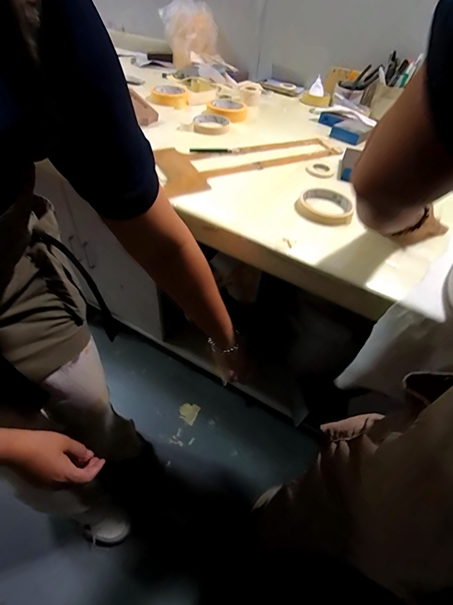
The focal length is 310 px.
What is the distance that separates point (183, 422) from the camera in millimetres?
1020

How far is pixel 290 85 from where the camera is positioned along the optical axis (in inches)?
38.23

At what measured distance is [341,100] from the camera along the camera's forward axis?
872 millimetres

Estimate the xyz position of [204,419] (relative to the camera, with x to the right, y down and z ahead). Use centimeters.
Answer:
(-7.2, 38.9, 103.9)

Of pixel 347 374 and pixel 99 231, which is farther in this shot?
pixel 99 231

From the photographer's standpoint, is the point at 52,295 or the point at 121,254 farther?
the point at 121,254

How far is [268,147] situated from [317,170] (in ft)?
0.411

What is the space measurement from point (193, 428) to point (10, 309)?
0.703 metres

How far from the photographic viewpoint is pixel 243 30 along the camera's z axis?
1044mm

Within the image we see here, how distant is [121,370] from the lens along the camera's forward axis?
3.520 ft

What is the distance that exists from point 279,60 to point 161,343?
101.7cm

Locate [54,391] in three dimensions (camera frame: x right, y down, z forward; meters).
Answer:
(-0.309, 0.160, 0.559)

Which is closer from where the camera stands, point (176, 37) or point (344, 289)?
point (344, 289)

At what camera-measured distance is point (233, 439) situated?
1002mm

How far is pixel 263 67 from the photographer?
107.6 centimetres

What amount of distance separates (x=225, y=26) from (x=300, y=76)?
31.8cm

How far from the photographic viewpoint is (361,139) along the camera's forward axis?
0.717 metres

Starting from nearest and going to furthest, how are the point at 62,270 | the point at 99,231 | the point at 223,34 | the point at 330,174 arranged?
the point at 62,270 → the point at 330,174 → the point at 99,231 → the point at 223,34

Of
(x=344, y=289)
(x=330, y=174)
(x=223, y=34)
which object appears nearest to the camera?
(x=344, y=289)

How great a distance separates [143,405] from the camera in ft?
3.367

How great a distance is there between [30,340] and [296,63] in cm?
111.7

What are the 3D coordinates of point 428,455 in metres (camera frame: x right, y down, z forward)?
(0.109, 0.082, 0.168)

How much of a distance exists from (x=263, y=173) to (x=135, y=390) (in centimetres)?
79.9
